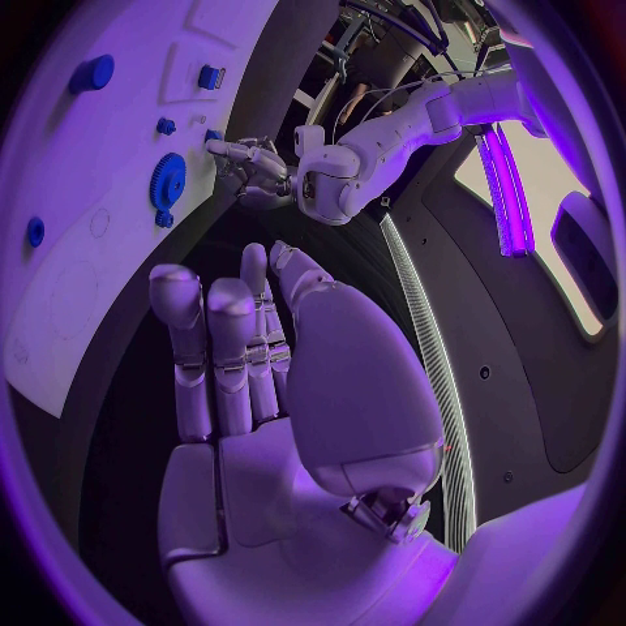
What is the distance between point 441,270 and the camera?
148.0 cm

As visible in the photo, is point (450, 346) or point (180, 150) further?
point (450, 346)

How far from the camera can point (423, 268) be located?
171.3 centimetres

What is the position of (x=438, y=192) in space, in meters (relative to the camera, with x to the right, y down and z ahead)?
(1.782, -1.319, 1.787)

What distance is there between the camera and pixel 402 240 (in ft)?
7.19

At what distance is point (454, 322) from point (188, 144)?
176.3 centimetres

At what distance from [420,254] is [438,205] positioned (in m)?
0.66

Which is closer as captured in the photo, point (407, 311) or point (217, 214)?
point (217, 214)

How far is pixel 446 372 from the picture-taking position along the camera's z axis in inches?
42.29

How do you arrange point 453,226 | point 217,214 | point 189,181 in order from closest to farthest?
point 189,181
point 217,214
point 453,226

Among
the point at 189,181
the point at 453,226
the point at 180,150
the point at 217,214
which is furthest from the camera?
the point at 453,226

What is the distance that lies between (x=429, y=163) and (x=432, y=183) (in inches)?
19.84

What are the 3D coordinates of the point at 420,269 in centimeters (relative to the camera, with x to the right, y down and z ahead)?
(128.7, -40.1, 174.8)

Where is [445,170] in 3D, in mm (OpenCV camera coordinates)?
(1977, -1649, 1746)

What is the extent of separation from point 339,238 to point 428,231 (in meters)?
1.27

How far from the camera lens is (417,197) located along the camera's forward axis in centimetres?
216.0

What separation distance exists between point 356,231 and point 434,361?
4.554 ft

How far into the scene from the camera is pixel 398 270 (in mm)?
2048

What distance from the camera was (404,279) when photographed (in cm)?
189.3

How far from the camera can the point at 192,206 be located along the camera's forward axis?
0.847 feet

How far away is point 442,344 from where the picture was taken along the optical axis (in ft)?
3.95

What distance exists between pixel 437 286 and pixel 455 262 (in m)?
0.27

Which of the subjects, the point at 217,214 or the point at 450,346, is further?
the point at 450,346
